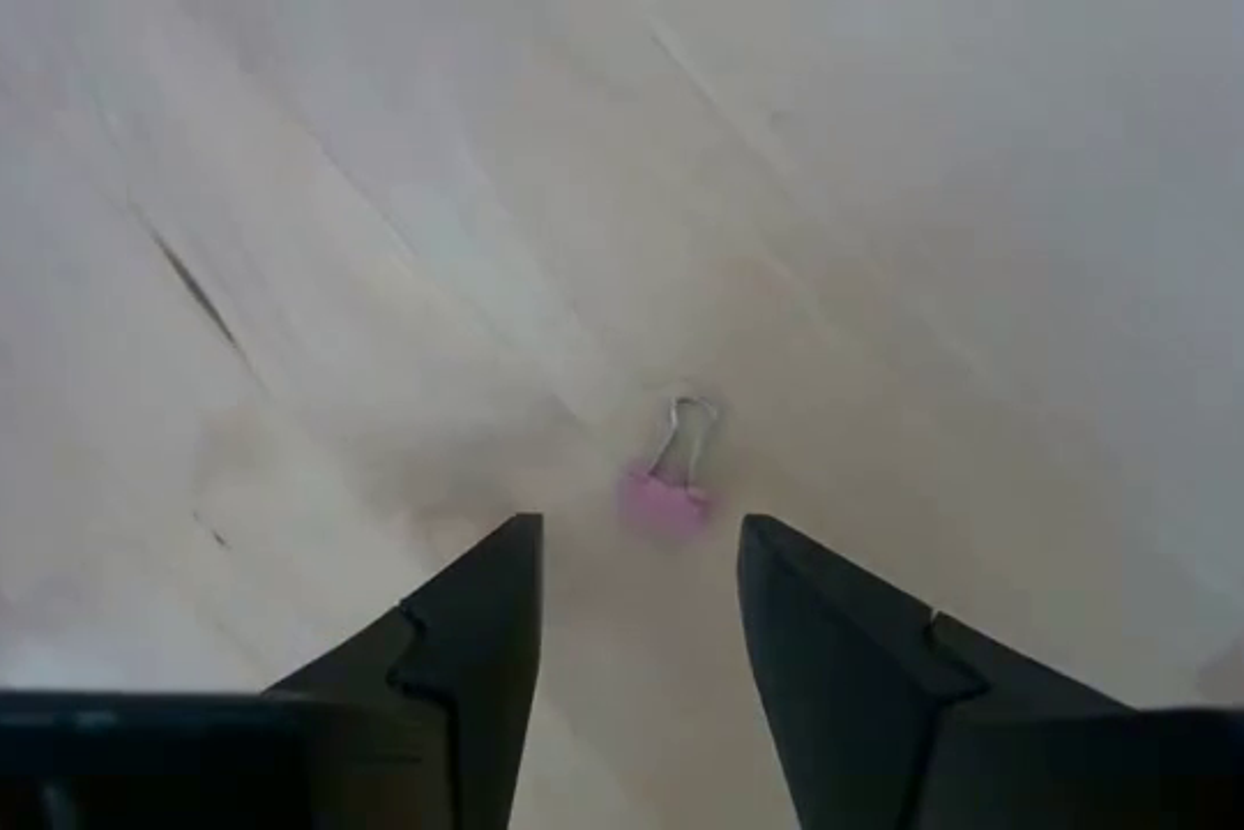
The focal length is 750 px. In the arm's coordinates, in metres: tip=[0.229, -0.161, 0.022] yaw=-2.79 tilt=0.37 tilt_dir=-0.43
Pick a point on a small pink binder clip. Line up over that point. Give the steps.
Small pink binder clip: at (666, 499)
Spot straight below the gripper: (678, 504)
Gap right in the picture ≈ -0.003 m
Gap up in the picture ≈ 0.001 m
Picture right, in the arm's axes = (cos(yaw), sin(yaw)) = (cos(-2.79), sin(-2.79)) = (-0.939, -0.344)
Picture up, in the arm's axes = (-sin(yaw), cos(yaw)) = (0.344, -0.939)
Move = gap right × picture right + gap up × picture up = -0.003 × (-0.939, -0.344) + 0.001 × (0.344, -0.939) = (0.003, 0.000) m
New position = tip + move = (0.229, -0.161) + (0.003, 0.000) = (0.232, -0.161) m
Distance to move = √(0.003² + 0.000²) = 0.003 m
Lined up before moving (within 0.02 m)? 0.003 < 0.02, so yes
